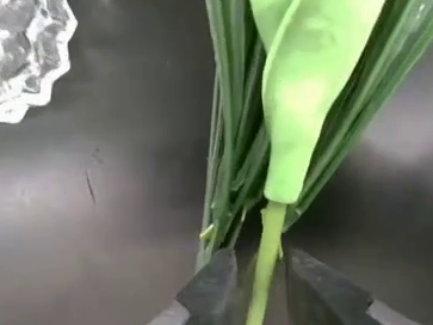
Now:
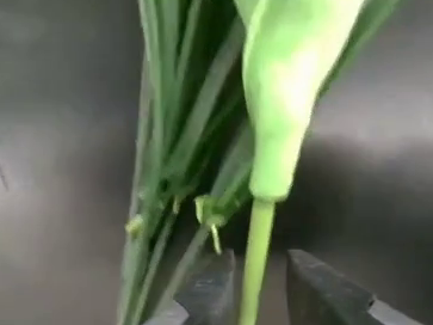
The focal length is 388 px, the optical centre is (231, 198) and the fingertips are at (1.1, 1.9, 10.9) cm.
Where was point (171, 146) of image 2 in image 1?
[241, 159]
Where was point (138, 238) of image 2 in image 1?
[210, 245]
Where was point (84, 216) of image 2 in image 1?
[161, 224]
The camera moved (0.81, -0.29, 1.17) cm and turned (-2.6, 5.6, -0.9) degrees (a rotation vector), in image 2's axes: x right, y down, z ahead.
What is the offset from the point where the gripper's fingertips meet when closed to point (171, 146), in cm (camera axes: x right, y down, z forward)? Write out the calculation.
Match in image 1: (241, 159)
Lens distortion: small
Corrected for the turn = (241, 159) rotated by (2.6, -5.6, 0.9) degrees = (204, 141)
Disparity in x = 204 - 171 = 33 px
Pixels from centre = 204 - 231 = -27 px
Depth = (focal length * move right - pixels from centre * move ahead) / disparity = (388 * 0.81 - (-27) * 1.17) / 33 = (314.28 - (-31.59)) / 33 = 345.87 / 33 = 10.5 cm
Right of the camera = (x - centre x) * depth / focal length = (171 - 231) * 10.5 / 388 = -1.6 cm
Down from the camera = (y - centre y) * depth / focal length = (146 - 198) * 10.5 / 388 = -1.4 cm
Offset = (right, down, depth) - fingertips = (-1.6, -1.4, 10.5) - (1.1, 1.9, 10.9) = (-2.7, -3.3, -0.4) cm
Between the fingers? no
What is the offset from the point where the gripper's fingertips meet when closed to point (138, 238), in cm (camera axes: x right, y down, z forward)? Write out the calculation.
Match in image 1: (210, 245)
Lens distortion: small
Corrected for the turn = (210, 245) rotated by (2.6, -5.6, 0.9) degrees = (171, 227)
Disparity in x = 171 - 138 = 33 px
Pixels from centre = 171 - 231 = -60 px
Depth = (focal length * move right - pixels from centre * move ahead) / disparity = (388 * 0.81 - (-60) * 1.17) / 33 = (314.28 - (-70.2)) / 33 = 384.48 / 33 = 11.7 cm
Right of the camera = (x - centre x) * depth / focal length = (138 - 231) * 11.7 / 388 = -2.8 cm
Down from the camera = (y - centre y) * depth / focal length = (238 - 198) * 11.7 / 388 = 1.2 cm
Offset = (right, down, depth) - fingertips = (-2.8, 1.2, 11.7) - (1.1, 1.9, 10.9) = (-3.9, -0.7, 0.8) cm
Between the fingers? maybe
